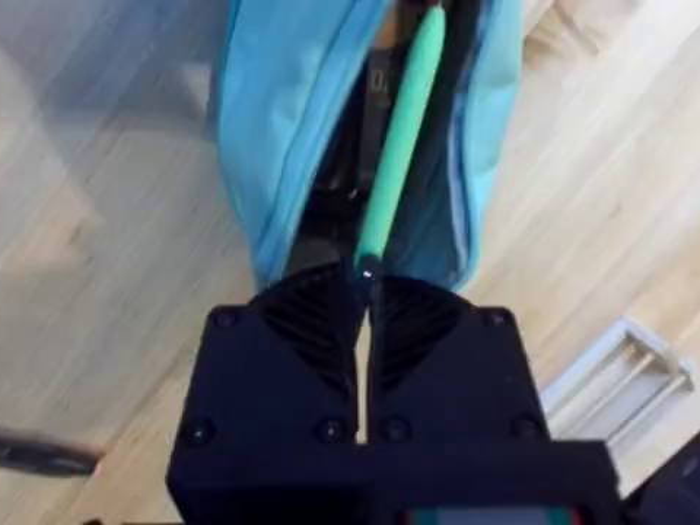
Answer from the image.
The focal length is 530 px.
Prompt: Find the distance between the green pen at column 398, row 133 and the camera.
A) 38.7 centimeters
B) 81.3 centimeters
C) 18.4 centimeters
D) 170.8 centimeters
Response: C

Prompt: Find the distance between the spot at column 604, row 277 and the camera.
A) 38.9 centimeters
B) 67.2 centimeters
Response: A

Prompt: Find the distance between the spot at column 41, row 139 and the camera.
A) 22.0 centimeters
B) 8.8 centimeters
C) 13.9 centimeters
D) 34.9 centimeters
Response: A

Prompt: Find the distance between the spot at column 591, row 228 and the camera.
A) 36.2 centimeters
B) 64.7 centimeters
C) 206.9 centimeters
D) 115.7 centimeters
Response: A

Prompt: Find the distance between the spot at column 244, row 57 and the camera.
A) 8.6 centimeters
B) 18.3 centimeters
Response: B

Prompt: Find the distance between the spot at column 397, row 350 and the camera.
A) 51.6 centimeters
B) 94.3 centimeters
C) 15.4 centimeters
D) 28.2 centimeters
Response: C

